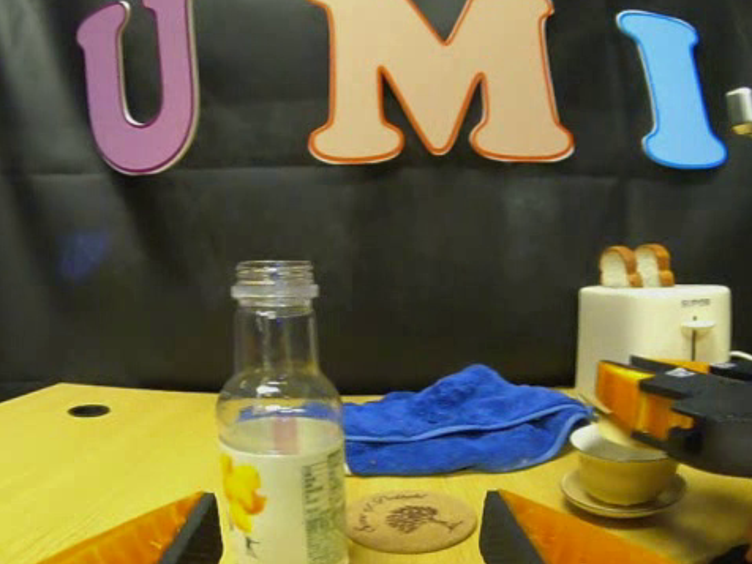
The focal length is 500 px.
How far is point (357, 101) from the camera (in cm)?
61.6
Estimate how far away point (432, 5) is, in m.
0.61
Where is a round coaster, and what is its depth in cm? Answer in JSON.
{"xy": [405, 520], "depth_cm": 31.6}
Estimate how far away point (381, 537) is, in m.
0.29
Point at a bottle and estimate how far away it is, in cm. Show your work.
Position in the image: (278, 397)
Edge pixels: (219, 436), (342, 430)
Size in the image = sqrt((342 - 219)^2 + (436 - 430)^2) = 123 px
Physical size ≈ 5.6 cm
Depth = focal length * physical size / size in the image = 500 * 5.6 / 123 = 22.8 cm
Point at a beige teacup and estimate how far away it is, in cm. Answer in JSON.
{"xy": [623, 468], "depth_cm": 26.8}
